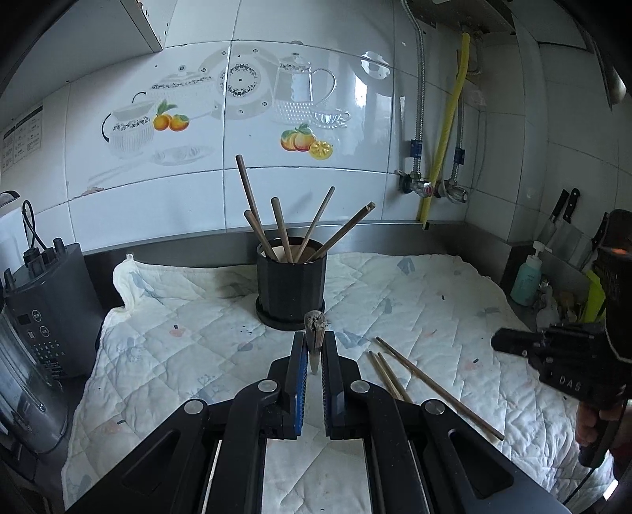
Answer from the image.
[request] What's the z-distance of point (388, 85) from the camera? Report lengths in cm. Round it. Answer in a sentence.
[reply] Point (388, 85) sits 38 cm from the camera.
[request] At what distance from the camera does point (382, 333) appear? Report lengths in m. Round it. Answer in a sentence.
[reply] Measured from the camera, point (382, 333) is 0.36 m away.
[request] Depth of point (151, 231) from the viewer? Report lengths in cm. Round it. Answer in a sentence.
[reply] Point (151, 231) sits 36 cm from the camera.
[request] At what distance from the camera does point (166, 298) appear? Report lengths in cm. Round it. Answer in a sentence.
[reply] Point (166, 298) is at a depth of 38 cm.
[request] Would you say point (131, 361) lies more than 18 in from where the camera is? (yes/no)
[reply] no
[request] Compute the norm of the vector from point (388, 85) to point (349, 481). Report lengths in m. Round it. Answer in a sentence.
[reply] In the real scene, point (388, 85) and point (349, 481) are separated by 0.64 m, point to point.
